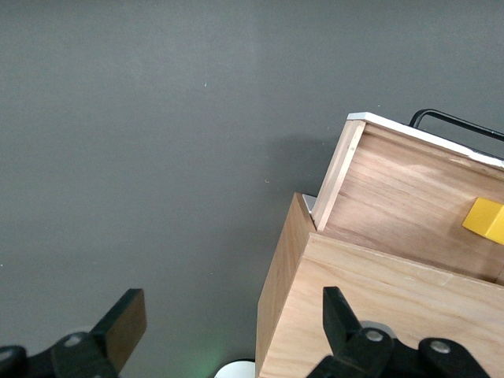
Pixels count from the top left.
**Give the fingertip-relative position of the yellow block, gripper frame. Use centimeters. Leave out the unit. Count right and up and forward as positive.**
[32.7, 0.0, 25.5]

